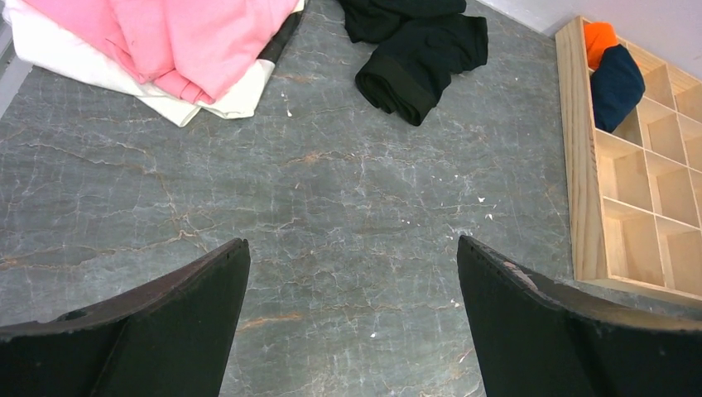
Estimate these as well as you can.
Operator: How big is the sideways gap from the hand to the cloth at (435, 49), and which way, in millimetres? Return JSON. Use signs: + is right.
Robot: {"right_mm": 111}
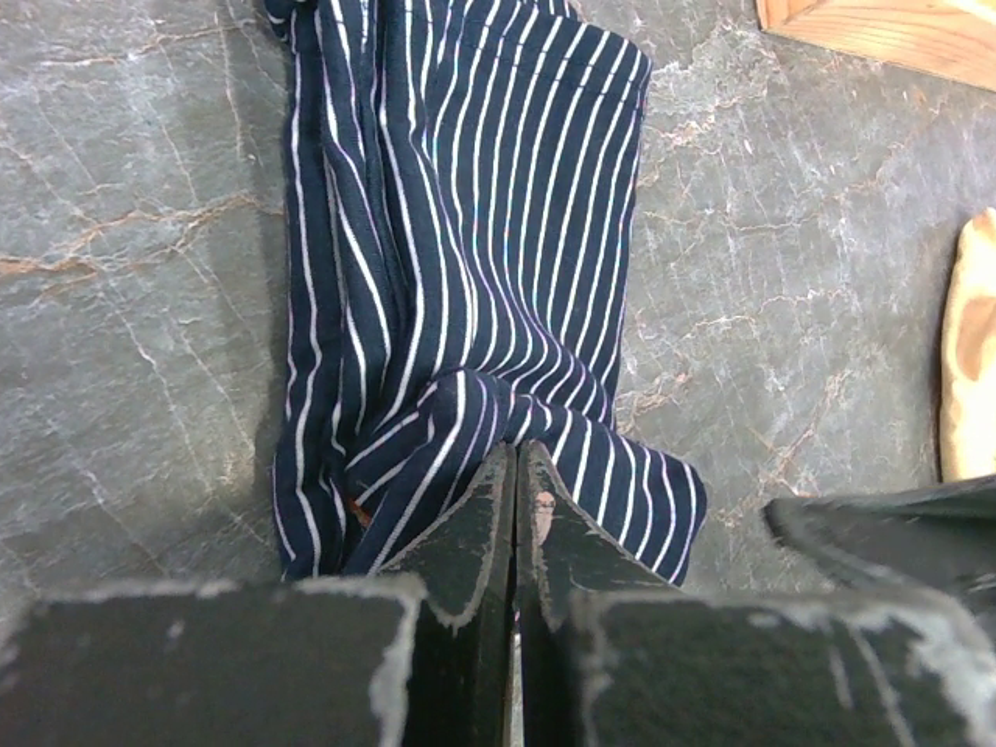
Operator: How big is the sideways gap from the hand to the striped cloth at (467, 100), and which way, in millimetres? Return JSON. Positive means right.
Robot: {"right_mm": -12}
